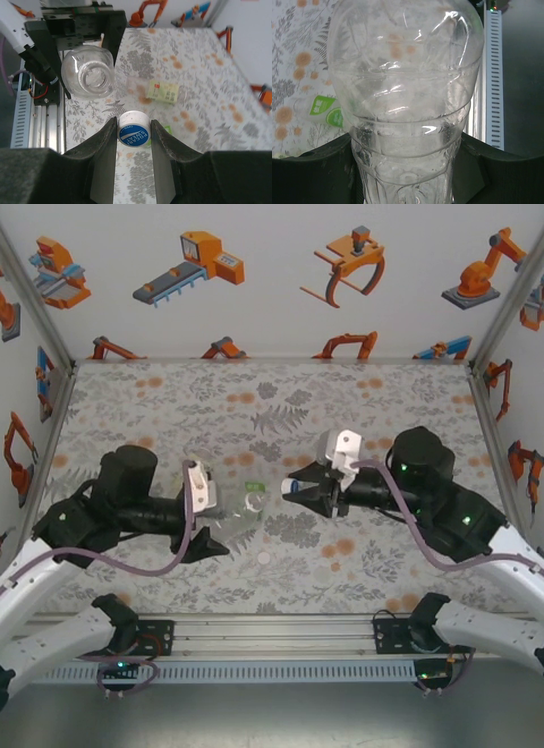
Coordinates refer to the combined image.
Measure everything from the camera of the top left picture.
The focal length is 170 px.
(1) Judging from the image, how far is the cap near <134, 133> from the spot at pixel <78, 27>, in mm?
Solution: Approx. 154 mm
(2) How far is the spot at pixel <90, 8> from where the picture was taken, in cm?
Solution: Approx. 19.1 cm
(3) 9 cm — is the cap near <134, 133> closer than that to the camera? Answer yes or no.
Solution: No
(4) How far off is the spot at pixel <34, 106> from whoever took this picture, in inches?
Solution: Approx. 19.3 in
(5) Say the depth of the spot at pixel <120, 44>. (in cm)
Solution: Approx. 23.0 cm
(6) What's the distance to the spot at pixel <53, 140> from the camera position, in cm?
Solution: Approx. 45.2 cm
